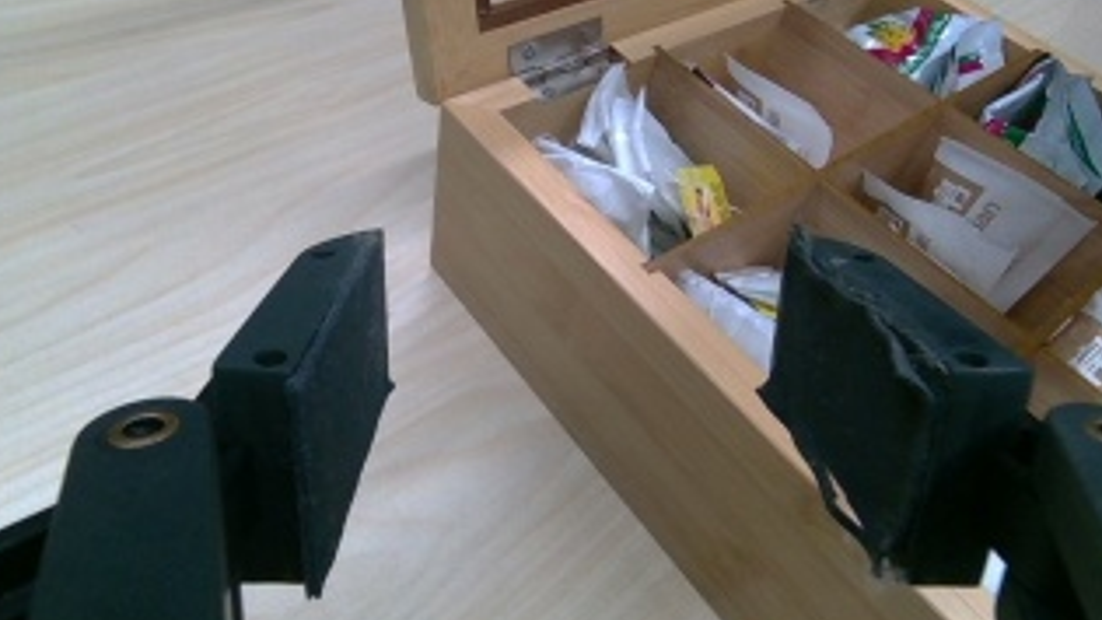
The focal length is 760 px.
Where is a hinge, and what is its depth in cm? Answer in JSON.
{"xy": [561, 61], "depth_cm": 24.3}
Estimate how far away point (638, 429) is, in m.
0.203
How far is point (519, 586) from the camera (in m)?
0.207
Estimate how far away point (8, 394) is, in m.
0.224
